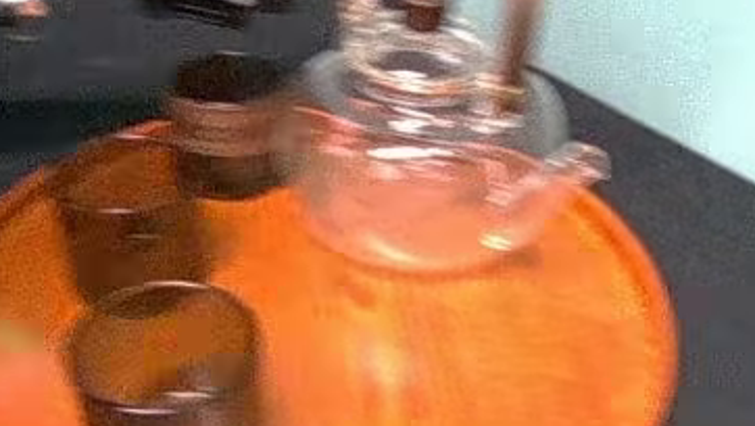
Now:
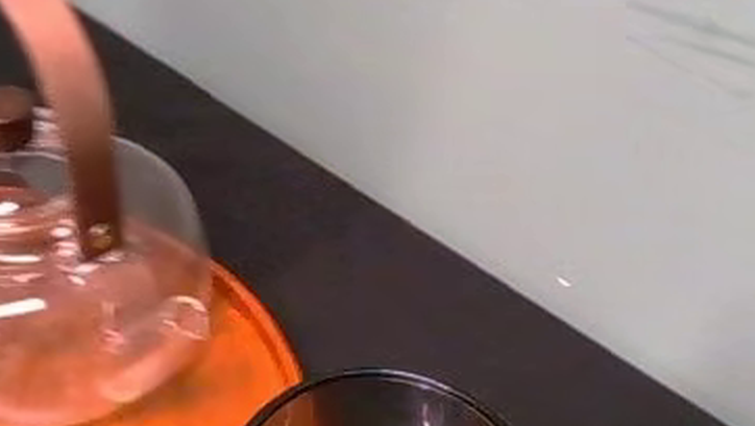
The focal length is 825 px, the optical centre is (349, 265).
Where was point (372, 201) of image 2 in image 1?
[673, 141]
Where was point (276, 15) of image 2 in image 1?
out of view
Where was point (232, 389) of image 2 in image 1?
[574, 264]
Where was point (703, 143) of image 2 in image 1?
out of view
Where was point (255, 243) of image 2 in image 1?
hidden
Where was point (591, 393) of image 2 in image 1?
out of view
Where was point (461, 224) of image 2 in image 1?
out of view
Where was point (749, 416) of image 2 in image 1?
out of view
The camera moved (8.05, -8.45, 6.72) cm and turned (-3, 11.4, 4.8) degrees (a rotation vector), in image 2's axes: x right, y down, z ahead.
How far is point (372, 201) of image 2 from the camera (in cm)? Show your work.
Same point in image 1: (673, 141)
Lens distortion: small
Corrected for the turn = (673, 141) rotated by (3, -11.4, -4.8) degrees = (485, 85)
Disparity in y = 85 − 201 = -116 px
Pixels from centre = 85 − 265 = -180 px
Depth = (focal length × move down − pixels from centre × move ahead) ÷ disparity = (825 × (-8.45) − (-180) × 6.72) ÷ (-116) = (-6971.25 − (-1209.6)) ÷ (-116) = -5761.65 ÷ (-116) = 49.7 cm
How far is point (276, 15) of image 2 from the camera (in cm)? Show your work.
Same point in image 1: out of view, so can't triangulate
Depth by eye ≈ 49.7 cm
